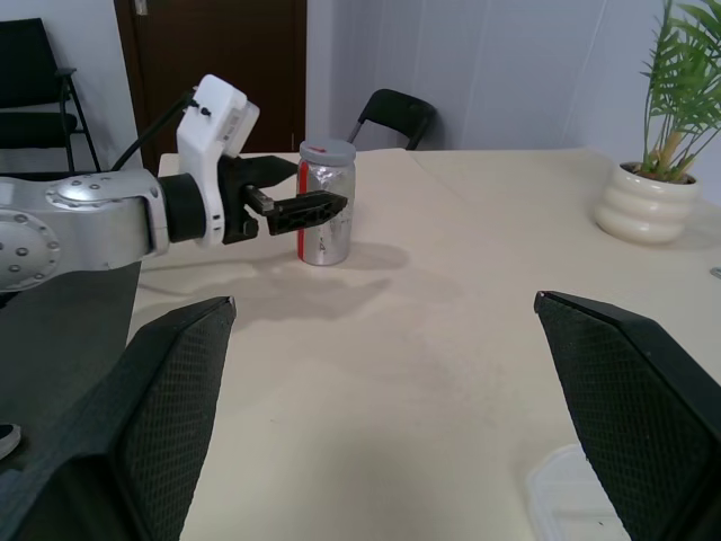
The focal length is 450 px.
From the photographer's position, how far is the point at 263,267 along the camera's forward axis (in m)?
0.427

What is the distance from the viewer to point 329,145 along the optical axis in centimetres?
39.7

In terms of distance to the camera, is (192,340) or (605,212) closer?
(192,340)

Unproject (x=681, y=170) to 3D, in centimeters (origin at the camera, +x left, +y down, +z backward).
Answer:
(-42.3, -12.1, -55.4)

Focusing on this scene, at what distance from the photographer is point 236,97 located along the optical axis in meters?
0.286

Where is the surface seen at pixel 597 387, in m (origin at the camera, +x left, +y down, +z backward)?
(-0.045, 0.022, -0.079)

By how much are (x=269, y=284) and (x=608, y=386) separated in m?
0.352

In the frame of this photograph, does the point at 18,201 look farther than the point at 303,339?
No

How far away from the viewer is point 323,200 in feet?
1.148

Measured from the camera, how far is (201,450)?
0.259 feet

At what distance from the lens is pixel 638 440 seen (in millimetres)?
68

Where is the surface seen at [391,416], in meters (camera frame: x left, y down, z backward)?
(-0.027, 0.099, -0.289)

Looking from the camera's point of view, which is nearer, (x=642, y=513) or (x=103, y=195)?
(x=642, y=513)

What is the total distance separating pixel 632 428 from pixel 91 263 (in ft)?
0.954

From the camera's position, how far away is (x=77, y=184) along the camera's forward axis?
0.877ft

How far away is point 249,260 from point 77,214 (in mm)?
193

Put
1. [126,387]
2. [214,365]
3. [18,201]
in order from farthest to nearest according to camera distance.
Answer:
[18,201]
[214,365]
[126,387]

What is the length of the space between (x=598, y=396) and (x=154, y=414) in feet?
0.243

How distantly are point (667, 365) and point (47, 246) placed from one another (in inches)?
11.50

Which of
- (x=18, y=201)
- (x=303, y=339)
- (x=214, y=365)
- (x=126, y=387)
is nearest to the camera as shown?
(x=126, y=387)

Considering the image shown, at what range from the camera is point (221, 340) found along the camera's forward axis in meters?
0.095

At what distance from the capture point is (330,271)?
1.425 feet
